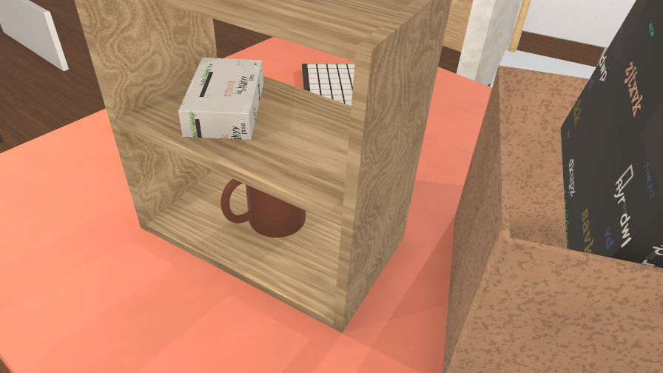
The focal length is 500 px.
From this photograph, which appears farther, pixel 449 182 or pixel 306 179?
pixel 449 182

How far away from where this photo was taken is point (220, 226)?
2.027 ft

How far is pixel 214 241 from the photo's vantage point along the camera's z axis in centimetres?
59.9

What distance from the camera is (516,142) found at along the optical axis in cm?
57.1

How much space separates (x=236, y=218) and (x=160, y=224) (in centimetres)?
10.5

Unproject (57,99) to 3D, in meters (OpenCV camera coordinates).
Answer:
(-1.334, -0.423, 2.433)

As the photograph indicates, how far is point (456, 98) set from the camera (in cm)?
89.9

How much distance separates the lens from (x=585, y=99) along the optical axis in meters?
0.449

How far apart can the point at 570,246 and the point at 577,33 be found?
5.767ft

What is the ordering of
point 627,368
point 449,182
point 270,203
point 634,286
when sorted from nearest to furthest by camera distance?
point 634,286 < point 627,368 < point 270,203 < point 449,182

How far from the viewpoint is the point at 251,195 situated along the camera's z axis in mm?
579

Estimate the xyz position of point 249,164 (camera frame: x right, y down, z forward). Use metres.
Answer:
(-0.077, -0.020, 0.468)

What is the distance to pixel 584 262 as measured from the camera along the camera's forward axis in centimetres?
32.6

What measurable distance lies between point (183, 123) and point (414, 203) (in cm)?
33.5

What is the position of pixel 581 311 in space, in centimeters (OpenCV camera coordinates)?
(17.8, 8.9, 35.6)

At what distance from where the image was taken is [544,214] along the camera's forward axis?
2.053 feet

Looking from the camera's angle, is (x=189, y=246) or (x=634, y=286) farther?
(x=189, y=246)

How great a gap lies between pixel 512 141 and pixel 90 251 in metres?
0.510

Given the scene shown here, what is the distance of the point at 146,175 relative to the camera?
583mm

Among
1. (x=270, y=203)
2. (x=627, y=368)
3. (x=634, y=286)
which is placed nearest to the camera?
(x=634, y=286)

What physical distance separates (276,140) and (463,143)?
1.304 feet

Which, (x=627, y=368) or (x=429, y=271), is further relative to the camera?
(x=429, y=271)

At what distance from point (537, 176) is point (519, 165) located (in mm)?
27
